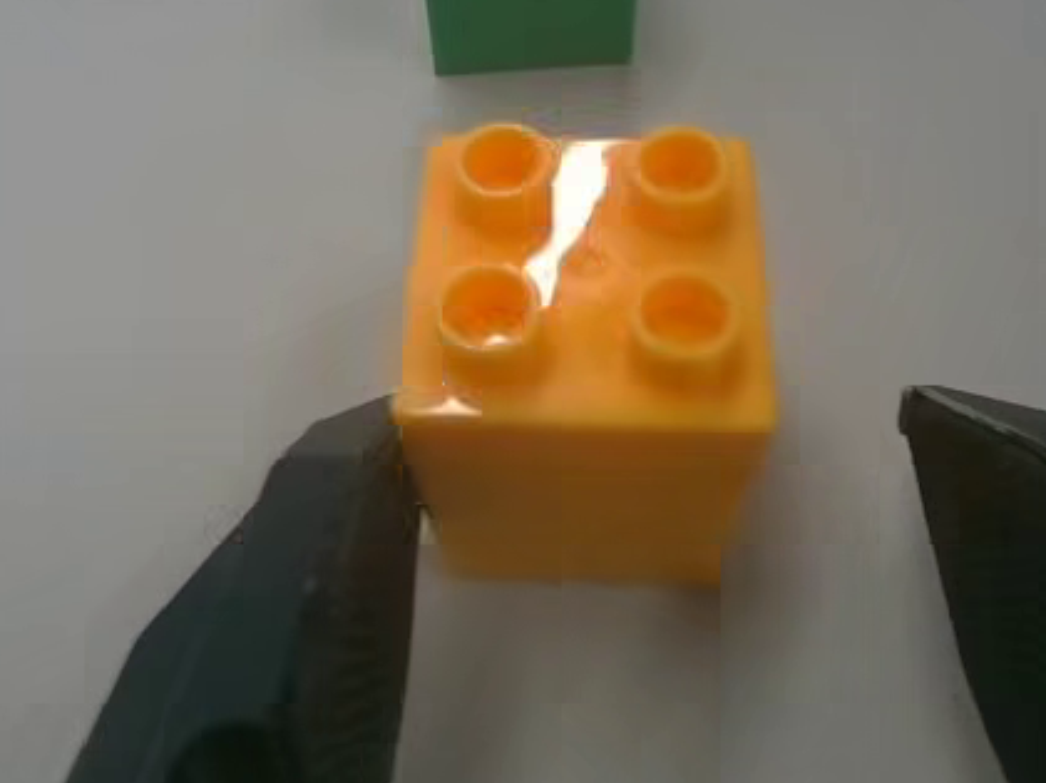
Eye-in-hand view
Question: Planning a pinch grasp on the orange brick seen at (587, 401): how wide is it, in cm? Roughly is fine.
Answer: 3 cm.

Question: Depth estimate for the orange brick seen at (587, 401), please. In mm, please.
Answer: 80 mm.

